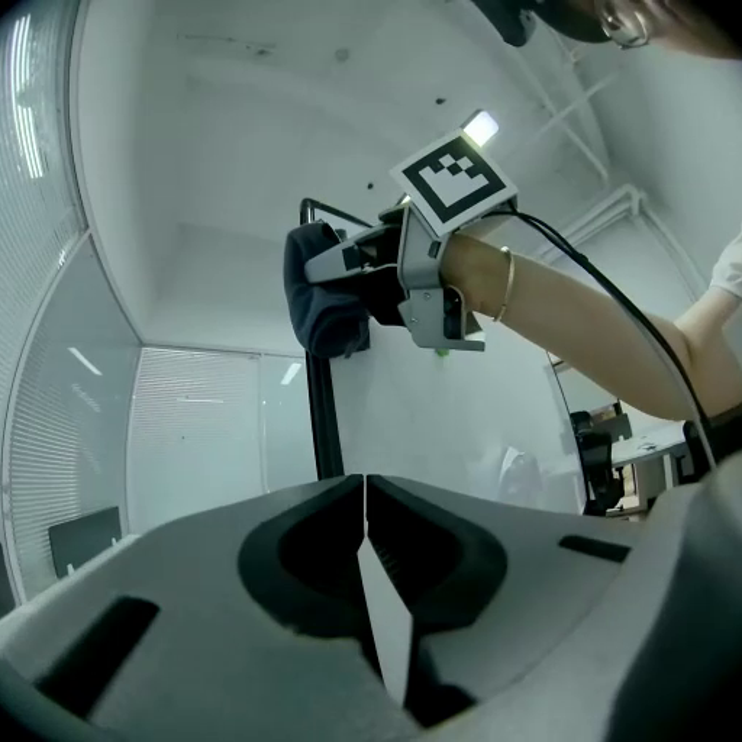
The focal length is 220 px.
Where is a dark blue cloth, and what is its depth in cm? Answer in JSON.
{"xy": [328, 315], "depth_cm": 17.4}
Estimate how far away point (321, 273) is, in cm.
19.2
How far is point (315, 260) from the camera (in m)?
0.191
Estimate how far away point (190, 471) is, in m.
1.386
